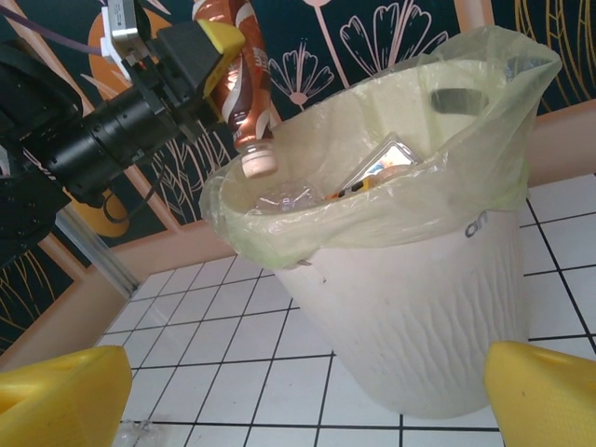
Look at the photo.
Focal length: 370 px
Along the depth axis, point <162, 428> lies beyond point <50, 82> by 25.8 cm.
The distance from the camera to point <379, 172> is 38.9 cm.
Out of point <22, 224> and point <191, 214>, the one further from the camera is point <191, 214>.
